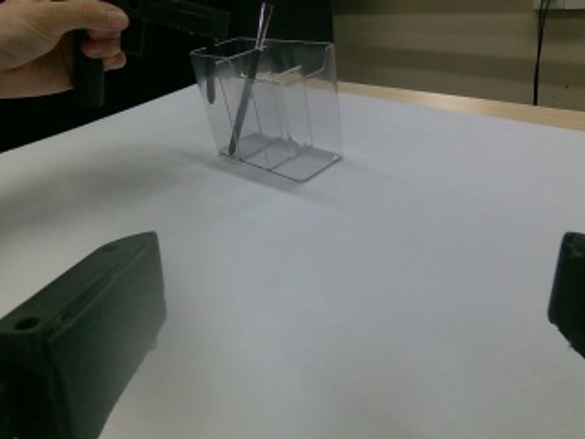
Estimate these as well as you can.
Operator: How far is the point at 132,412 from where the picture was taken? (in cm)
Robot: 18.8cm, roughly.
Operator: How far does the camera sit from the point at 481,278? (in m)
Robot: 0.217m.
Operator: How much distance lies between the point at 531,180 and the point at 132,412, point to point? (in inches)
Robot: Straight line: 11.7in.
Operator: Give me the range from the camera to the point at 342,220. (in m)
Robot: The camera is 0.286m from the point at 342,220.
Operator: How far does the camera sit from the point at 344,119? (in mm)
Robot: 444mm from the camera.
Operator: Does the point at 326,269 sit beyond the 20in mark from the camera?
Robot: no
